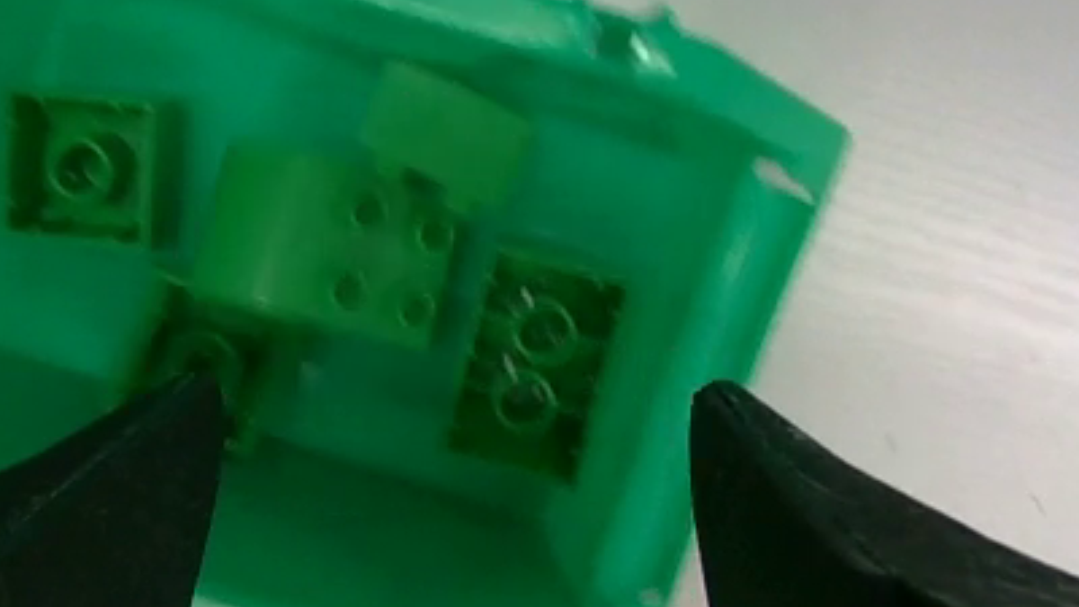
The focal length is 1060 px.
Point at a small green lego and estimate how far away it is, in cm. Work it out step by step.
Location: (84, 171)
Opposite edges: (10, 163), (163, 174)
Apparent span = √((163 - 10)² + (174 - 163)²) = 153 px
Actual span ≈ 3.2 cm
Distance = focal length · actual span / apparent span = 1060 · 3.2 / 153 = 22.2 cm
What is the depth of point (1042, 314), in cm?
24.8
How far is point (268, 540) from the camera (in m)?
0.201
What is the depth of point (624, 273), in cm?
24.3
